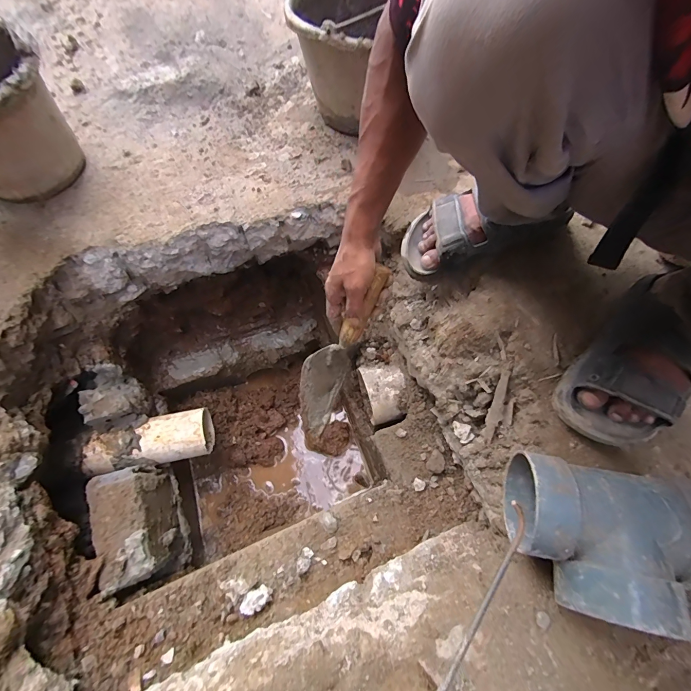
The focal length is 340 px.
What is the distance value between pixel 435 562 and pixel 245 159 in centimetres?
68.9

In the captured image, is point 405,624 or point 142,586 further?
point 142,586

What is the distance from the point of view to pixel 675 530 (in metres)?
0.29

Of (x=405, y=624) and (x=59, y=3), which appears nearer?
(x=405, y=624)

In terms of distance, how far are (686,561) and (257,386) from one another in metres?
0.79

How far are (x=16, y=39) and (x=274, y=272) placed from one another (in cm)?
49.3

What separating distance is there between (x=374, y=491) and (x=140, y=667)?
0.37m

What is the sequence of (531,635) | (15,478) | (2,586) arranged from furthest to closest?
(15,478) → (2,586) → (531,635)

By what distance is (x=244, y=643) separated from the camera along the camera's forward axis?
37.9 cm

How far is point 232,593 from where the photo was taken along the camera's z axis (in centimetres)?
47.9

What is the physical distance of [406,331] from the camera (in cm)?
58.1

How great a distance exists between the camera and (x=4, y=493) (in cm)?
42.8

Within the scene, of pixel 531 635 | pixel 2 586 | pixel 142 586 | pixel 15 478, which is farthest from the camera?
pixel 142 586

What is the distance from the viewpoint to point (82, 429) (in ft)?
2.08

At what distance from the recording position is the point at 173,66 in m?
0.73

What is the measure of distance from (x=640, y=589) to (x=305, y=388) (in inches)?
16.21

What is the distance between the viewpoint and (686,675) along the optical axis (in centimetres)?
32.0

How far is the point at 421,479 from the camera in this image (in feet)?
1.78

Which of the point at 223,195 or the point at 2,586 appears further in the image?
the point at 223,195

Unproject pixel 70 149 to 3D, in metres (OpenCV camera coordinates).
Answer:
(-0.442, -0.314, 0.553)

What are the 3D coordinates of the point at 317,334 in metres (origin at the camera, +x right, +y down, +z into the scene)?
(-0.065, -0.025, 0.817)

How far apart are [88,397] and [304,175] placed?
1.740 feet

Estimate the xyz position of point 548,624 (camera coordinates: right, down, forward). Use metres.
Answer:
(0.198, 0.272, 0.335)
